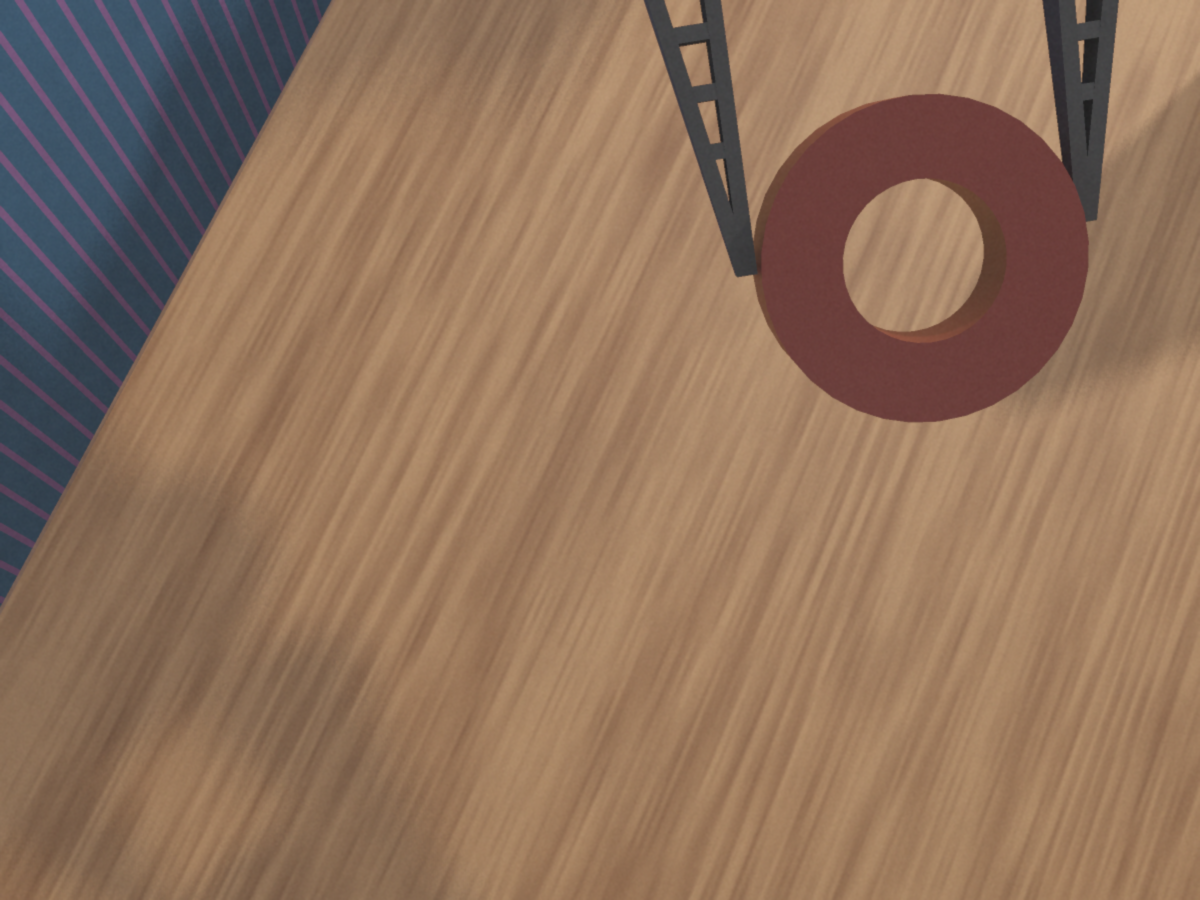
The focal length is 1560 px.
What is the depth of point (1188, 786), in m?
0.461
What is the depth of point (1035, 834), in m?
0.458
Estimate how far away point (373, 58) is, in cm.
52.1
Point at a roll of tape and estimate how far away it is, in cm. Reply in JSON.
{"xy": [1007, 291], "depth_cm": 30.6}
